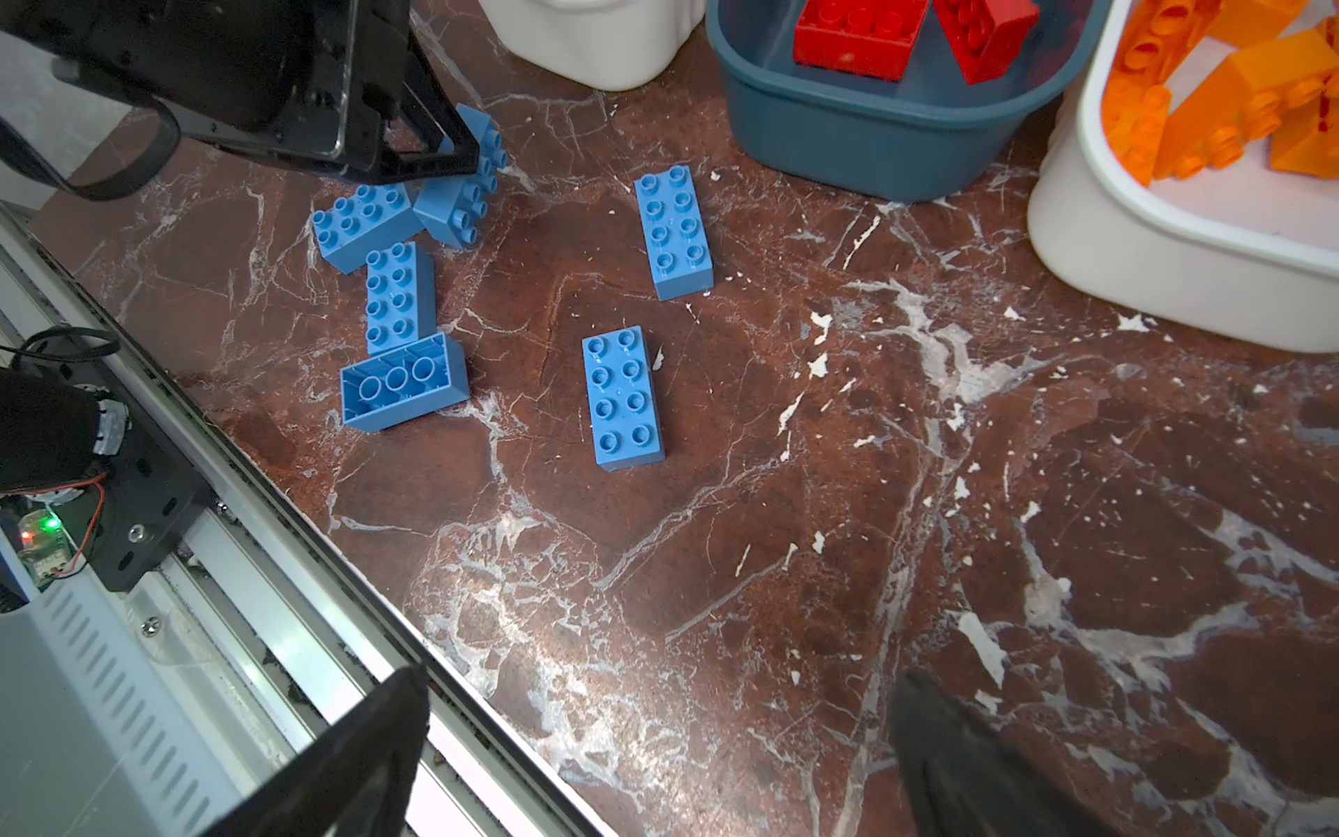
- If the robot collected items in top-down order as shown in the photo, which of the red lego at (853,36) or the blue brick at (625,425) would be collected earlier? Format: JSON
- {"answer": "the red lego"}
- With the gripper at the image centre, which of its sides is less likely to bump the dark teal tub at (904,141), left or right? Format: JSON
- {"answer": "left"}
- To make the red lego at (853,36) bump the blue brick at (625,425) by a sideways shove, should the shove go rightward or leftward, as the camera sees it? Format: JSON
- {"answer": "leftward"}
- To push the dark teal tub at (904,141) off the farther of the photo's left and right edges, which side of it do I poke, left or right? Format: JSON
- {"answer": "right"}
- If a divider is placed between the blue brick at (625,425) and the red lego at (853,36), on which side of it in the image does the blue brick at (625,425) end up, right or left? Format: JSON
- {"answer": "left"}
